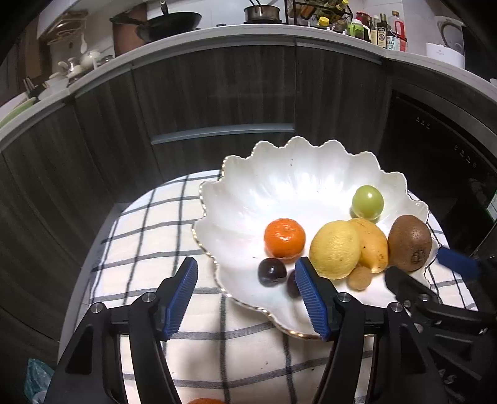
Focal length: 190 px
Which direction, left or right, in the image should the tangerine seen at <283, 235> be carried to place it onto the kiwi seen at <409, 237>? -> right
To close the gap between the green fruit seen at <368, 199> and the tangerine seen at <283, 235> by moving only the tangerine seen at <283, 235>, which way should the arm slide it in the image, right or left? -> right
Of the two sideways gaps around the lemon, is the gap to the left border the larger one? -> yes
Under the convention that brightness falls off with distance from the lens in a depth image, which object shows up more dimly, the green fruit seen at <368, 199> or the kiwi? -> the green fruit
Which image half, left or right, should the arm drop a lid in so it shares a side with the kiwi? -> right
